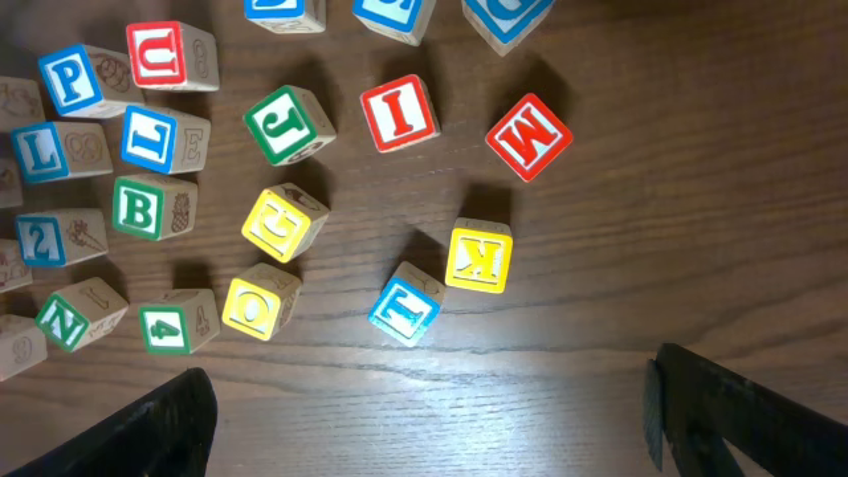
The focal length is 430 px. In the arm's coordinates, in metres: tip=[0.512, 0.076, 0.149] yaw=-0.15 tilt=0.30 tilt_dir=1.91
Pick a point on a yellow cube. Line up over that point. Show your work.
Yellow cube: pixel (481, 239)
Where the gripper would land: (455, 265)
Error right in the image ≈ 0.012 m
Error up in the image ≈ 0.014 m
Image right, in the arm's axes = (cos(yaw), sin(yaw)) = (cos(-0.15), sin(-0.15)) = (0.989, -0.149)
Image up, in the arm's axes = (-sin(yaw), cos(yaw)) = (0.149, 0.989)
Move = error right * image right + error up * image up = 0.012 * (0.989, -0.149) + 0.014 * (0.149, 0.989) = (0.014, 0.012) m
Target = tip + move = (0.512, 0.076) + (0.014, 0.012) = (0.526, 0.088) m
Length of the move = sqrt(0.014^2 + 0.012^2) = 0.018 m
Lined up to begin with (within 0.02 m)? 0.018 < 0.02, so yes
